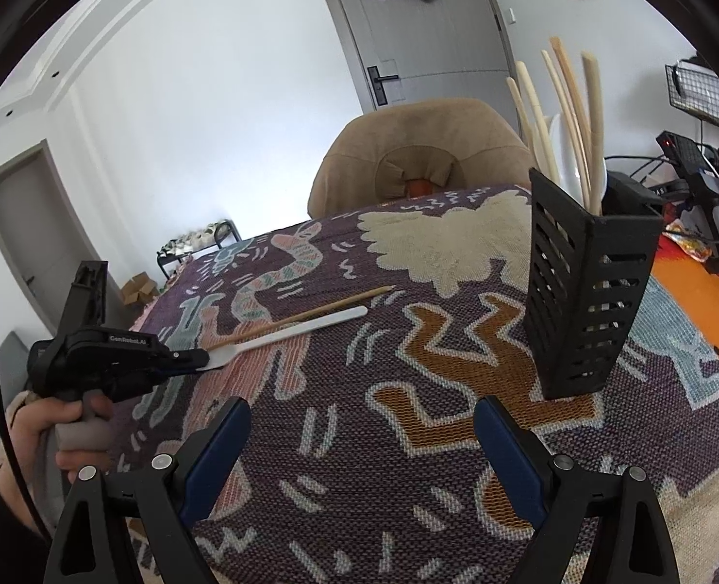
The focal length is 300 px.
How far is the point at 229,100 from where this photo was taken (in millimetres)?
1340

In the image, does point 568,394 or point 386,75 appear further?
point 386,75

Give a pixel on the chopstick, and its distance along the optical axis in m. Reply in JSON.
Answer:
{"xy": [332, 306], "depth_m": 0.284}

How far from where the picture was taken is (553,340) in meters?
0.141

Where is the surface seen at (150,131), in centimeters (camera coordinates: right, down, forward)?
(-136.4, -109.6, 140.8)

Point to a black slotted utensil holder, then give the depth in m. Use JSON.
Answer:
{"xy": [585, 285], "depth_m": 0.101}

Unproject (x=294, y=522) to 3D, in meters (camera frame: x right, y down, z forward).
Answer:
(-0.038, 0.130, 0.131)

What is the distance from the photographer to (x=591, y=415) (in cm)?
12.9

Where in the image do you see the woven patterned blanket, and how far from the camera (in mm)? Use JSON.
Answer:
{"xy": [405, 469], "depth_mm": 145}

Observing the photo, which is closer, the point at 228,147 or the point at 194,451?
the point at 194,451

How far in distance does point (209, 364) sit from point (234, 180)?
171.1cm

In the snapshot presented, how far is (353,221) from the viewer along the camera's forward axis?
17.81 inches

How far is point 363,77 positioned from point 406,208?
1.282 meters

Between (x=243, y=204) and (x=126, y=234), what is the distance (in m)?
1.189

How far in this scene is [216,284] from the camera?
16.51 inches

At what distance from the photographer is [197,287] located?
17.05 inches

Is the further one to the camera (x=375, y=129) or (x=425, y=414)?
(x=375, y=129)

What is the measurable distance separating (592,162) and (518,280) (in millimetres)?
157

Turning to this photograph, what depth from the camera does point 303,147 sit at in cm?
152.7

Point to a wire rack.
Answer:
(703, 93)

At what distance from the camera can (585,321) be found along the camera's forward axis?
11.2 cm

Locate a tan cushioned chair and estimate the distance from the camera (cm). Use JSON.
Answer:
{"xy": [420, 149], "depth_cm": 60.5}
